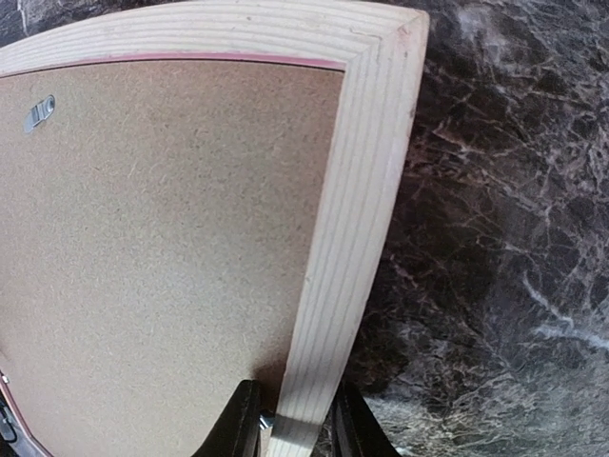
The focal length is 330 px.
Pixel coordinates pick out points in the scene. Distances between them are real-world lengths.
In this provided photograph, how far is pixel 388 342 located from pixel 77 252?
0.12 meters

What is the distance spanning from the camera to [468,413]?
86mm

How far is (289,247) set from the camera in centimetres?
8.3

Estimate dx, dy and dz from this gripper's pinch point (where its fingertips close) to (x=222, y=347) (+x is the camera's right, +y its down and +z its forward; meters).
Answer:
(-0.024, -0.015, 0.003)

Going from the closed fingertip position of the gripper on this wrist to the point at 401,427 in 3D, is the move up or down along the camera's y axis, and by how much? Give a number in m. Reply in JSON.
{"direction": "down", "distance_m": 0.017}

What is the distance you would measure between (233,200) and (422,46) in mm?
60

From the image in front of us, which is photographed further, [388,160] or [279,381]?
[279,381]

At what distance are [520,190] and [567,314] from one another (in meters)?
0.04

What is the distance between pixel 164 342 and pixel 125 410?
6.2cm

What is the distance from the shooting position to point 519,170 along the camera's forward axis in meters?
0.07

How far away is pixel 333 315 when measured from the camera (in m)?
0.08

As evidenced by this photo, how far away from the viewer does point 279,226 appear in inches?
3.26

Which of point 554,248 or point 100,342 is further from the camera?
point 100,342

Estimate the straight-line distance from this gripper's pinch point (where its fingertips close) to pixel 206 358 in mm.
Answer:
32

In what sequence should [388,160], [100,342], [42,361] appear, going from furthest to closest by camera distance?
[42,361] → [100,342] → [388,160]

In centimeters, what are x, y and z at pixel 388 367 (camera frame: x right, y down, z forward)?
(2.8, 4.2, 9.1)

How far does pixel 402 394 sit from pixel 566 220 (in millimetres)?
72

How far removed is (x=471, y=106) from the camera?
0.220 feet

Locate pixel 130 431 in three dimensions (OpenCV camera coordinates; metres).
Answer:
(-0.084, 0.102, 0.129)

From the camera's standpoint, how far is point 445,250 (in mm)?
78

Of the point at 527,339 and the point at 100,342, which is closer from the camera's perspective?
the point at 527,339

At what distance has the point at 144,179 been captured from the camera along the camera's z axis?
0.303 ft

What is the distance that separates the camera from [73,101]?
9.5 centimetres

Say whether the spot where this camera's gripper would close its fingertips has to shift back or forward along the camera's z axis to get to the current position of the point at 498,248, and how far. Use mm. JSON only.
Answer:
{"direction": "back", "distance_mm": 21}

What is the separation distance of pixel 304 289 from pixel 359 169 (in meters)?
0.03

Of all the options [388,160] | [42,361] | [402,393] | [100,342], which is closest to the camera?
[388,160]

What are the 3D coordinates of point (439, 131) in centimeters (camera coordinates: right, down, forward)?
(3.5, -2.3, 7.1)
